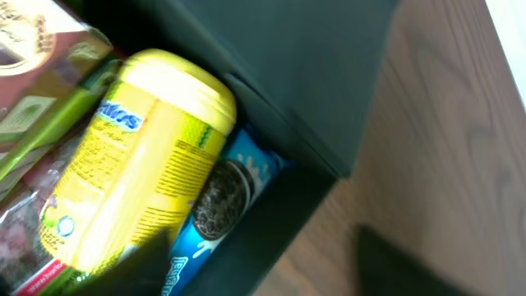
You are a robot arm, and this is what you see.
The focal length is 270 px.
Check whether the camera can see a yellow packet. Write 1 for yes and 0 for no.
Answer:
1
